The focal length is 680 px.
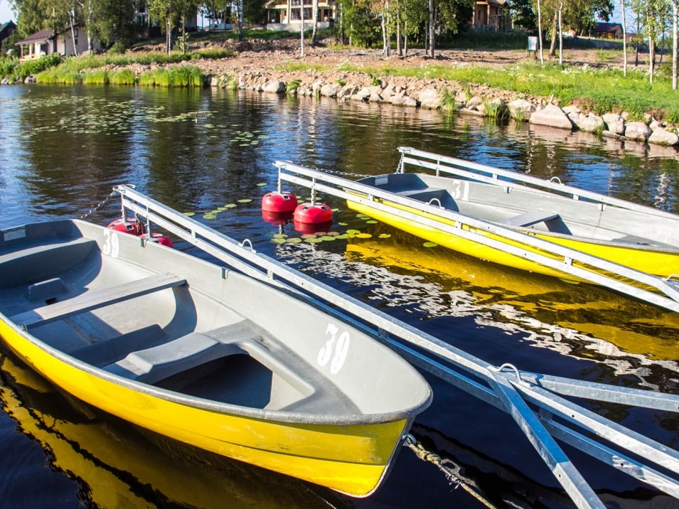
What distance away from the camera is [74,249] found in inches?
434

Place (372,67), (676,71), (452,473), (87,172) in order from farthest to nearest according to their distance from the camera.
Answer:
(372,67)
(676,71)
(87,172)
(452,473)

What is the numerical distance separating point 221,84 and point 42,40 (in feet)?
133

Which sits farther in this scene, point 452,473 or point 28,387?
point 28,387

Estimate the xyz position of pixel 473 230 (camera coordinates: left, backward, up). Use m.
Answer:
(-2.50, -12.47, 0.44)

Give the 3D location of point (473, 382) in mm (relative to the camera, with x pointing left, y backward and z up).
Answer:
(-1436, -7087, -1363)

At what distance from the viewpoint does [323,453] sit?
5.81 metres

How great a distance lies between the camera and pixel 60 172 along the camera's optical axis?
21579mm

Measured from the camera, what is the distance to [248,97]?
44274mm

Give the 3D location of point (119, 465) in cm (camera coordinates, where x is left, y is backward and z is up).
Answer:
(227, -715, -220)

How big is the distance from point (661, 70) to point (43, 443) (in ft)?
154

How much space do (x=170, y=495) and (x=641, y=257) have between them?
309 inches

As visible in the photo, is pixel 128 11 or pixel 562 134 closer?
pixel 562 134

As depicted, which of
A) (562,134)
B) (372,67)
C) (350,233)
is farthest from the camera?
(372,67)

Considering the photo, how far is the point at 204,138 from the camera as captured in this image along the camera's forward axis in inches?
1089

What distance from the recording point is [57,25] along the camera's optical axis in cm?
7811

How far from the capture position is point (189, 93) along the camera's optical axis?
4673 centimetres

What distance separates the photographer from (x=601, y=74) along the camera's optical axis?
41.6 m

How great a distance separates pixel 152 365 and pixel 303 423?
8.18 feet

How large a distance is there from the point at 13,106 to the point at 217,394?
37.4 metres

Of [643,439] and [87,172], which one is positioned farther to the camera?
[87,172]

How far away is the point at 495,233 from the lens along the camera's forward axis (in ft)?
38.2

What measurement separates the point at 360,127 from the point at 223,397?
24.4 m
